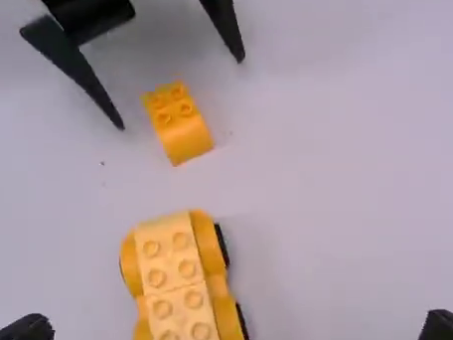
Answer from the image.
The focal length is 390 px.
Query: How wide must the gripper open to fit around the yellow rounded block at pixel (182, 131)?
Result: Around 3.2 centimetres, I'd say.
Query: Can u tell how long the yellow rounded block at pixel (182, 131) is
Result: It measures roughly 5.6 centimetres.
